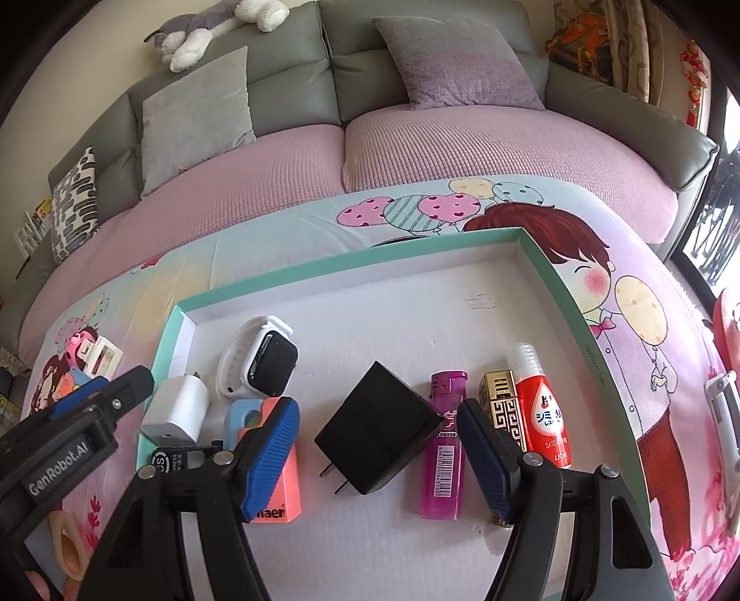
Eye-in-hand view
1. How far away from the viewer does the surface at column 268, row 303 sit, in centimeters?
~21.4 cm
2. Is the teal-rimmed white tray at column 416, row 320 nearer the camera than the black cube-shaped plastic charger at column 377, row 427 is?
no
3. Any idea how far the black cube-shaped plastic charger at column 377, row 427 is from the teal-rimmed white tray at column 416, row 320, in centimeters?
~8.7 cm
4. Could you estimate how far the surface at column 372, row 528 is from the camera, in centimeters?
~12.0 cm
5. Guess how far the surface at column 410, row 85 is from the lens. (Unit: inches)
~20.4 in
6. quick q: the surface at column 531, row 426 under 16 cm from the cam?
yes
